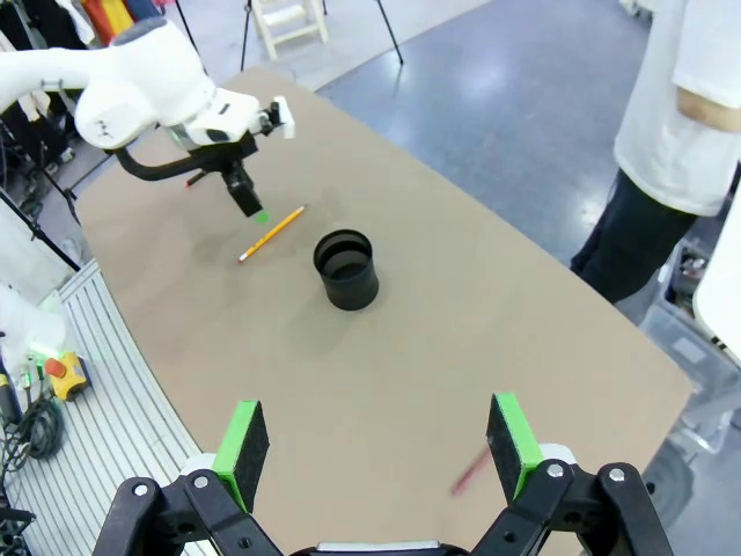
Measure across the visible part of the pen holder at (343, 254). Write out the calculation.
Actual span ≈ 12.1 cm
Edge pixels: (333, 232), (364, 306)
Span in pixels = √((364 − 333)² + (306 − 232)²) = 80 px
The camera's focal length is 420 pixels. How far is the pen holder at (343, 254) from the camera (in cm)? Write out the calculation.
Depth = focal length × actual span / span in pixels = 420 × 12.1 / 80 = 63.5 cm
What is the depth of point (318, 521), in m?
0.502
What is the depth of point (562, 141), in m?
2.005
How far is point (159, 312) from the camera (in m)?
0.674
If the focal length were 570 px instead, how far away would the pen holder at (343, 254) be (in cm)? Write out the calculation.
Depth = focal length × actual span / span in pixels = 570 × 12.1 / 80 = 86.2 cm
